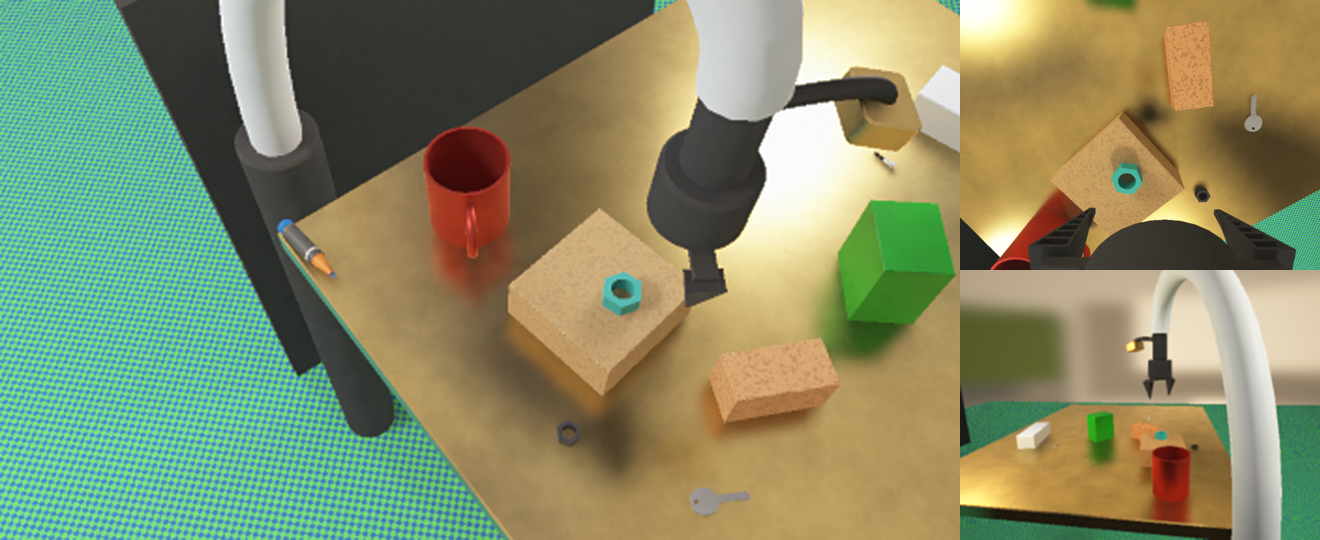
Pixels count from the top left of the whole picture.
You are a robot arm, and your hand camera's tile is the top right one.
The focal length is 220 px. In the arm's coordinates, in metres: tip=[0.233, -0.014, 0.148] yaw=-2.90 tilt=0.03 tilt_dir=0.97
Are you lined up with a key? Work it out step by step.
Key: pixel (1253, 117)
Where the gripper would land: (1151, 154)
Offset right in the image ≈ 0.140 m
Offset up in the image ≈ 0.039 m
Image right, in the arm's axes = (cos(yaw), sin(yaw)) = (cos(-2.90), sin(-2.90)) = (-0.971, -0.239)
Image up, in the arm's axes = (-sin(yaw), cos(yaw)) = (0.239, -0.971)
Move = offset right · image right + offset up · image up = 0.140 · (-0.971, -0.239) + 0.039 · (0.239, -0.971) = (-0.127, -0.071) m
New position = tip + move = (0.233, -0.014) + (-0.127, -0.071) = (0.106, -0.085) m
Length of the move = √((-0.127)² + (-0.071)²) = 0.145 m
Lined up (within 0.02 m)? 0.145 ≥ 0.02, so no
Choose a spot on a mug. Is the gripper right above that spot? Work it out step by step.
Mug: pixel (1026, 238)
Where the gripper would land: (1151, 154)
Offset right in the image ≈ -0.167 m
Offset up in the image ≈ -0.121 m
Image right, in the arm's axes = (cos(yaw), sin(yaw)) = (cos(-2.90), sin(-2.90)) = (-0.971, -0.239)
Image up, in the arm's axes = (-sin(yaw), cos(yaw)) = (0.239, -0.971)
Move = offset right · image right + offset up · image up = -0.167 · (-0.971, -0.239) + (-0.121) · (0.239, -0.971) = (0.133, 0.157) m
New position = tip + move = (0.233, -0.014) + (0.133, 0.157) = (0.366, 0.143) m
Length of the move = √(0.133² + 0.157²) = 0.206 m
Lined up (within 0.02 m)? 0.206 ≥ 0.02, so no
